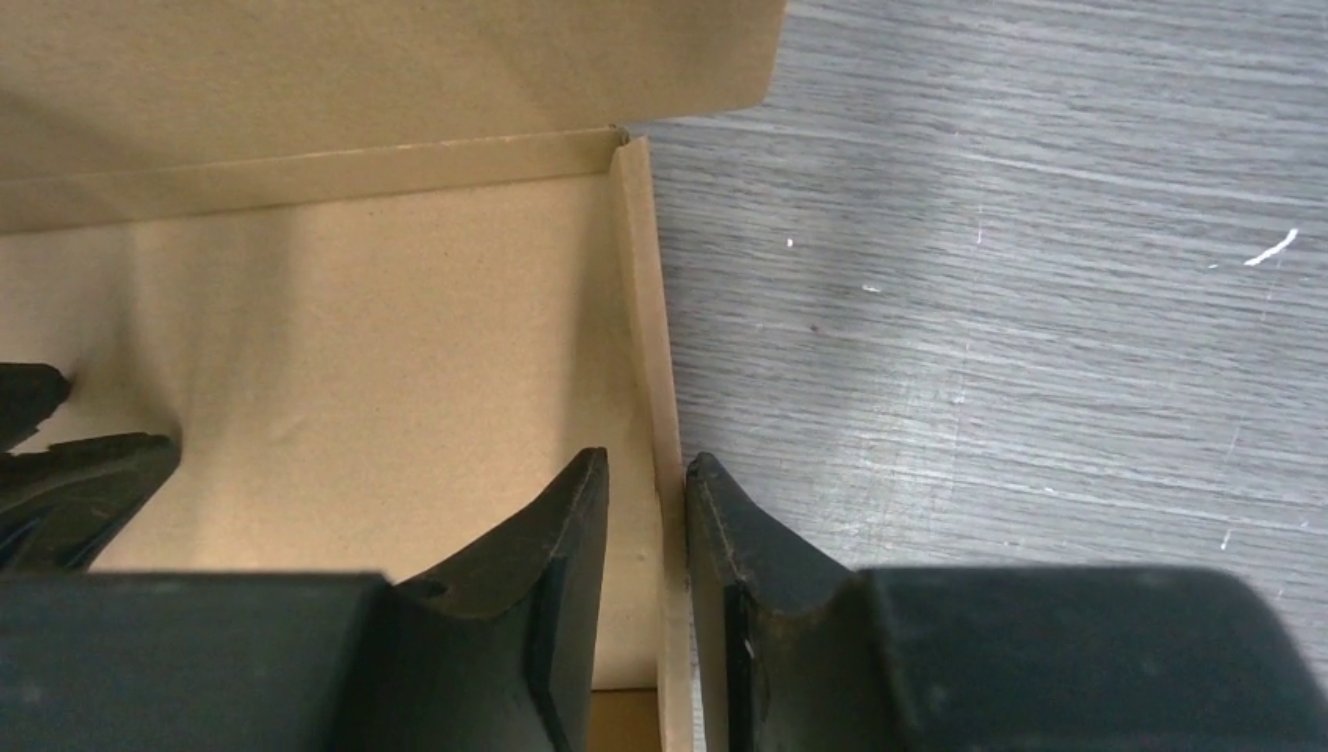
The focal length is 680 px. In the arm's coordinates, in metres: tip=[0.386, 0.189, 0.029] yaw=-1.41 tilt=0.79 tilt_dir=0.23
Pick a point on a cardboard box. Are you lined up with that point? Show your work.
Cardboard box: pixel (329, 251)
Going straight down, the gripper lands at: (644, 461)
Offset right in the image ~ -0.076 m
Offset up in the image ~ 0.049 m
Image right, in the arm's axes = (cos(yaw), sin(yaw)) = (cos(-1.41), sin(-1.41)) = (0.160, -0.987)
Image up, in the arm's axes = (-sin(yaw), cos(yaw)) = (0.987, 0.160)
Move = offset right * image right + offset up * image up = -0.076 * (0.160, -0.987) + 0.049 * (0.987, 0.160) = (0.036, 0.083) m
Goal = tip + move = (0.386, 0.189) + (0.036, 0.083) = (0.422, 0.272) m
Length of the move = sqrt(0.036**2 + 0.083**2) = 0.090 m
Lined up (within 0.02 m)? 0.090 >= 0.02, so no
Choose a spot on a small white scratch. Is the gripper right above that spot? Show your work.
Small white scratch: pixel (1288, 238)
Going straight down, the gripper lands at: (644, 461)
Offset right in the image ~ 0.143 m
Offset up in the image ~ 0.051 m
Image right, in the arm's axes = (cos(yaw), sin(yaw)) = (cos(-1.41), sin(-1.41)) = (0.160, -0.987)
Image up, in the arm's axes = (-sin(yaw), cos(yaw)) = (0.987, 0.160)
Move = offset right * image right + offset up * image up = 0.143 * (0.160, -0.987) + 0.051 * (0.987, 0.160) = (0.073, -0.133) m
Goal = tip + move = (0.386, 0.189) + (0.073, -0.133) = (0.459, 0.056) m
Length of the move = sqrt(0.073**2 + (-0.133)**2) = 0.152 m
Lined up (within 0.02 m)? 0.152 >= 0.02, so no
